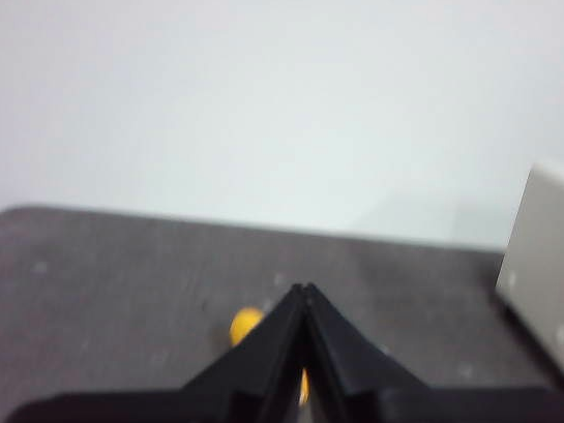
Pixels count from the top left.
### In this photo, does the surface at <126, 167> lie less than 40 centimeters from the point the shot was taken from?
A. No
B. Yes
A. No

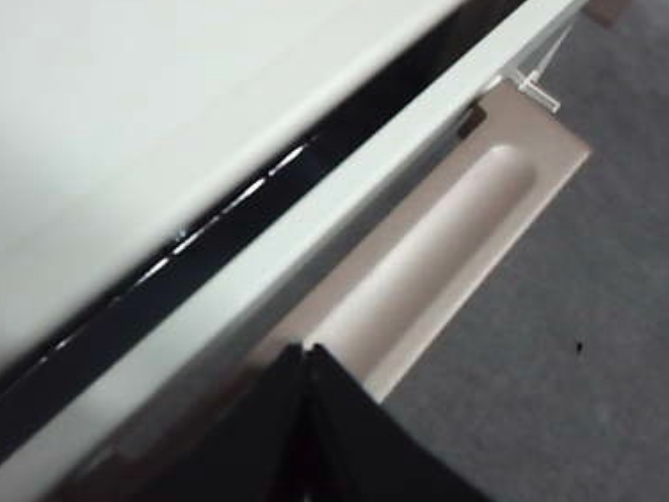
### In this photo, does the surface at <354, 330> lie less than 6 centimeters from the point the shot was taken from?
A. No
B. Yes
A. No

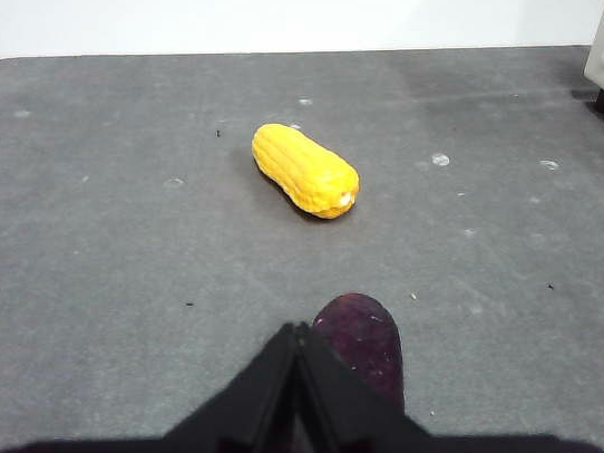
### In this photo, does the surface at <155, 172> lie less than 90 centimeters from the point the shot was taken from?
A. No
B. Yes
B. Yes

